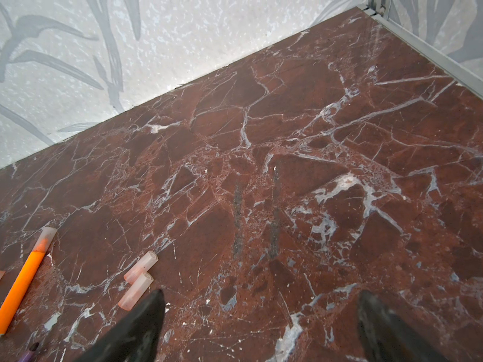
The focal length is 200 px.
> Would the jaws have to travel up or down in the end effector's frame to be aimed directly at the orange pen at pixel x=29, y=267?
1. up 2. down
2
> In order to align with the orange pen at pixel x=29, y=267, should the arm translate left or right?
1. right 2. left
2
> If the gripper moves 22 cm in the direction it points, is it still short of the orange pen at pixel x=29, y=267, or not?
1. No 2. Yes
1
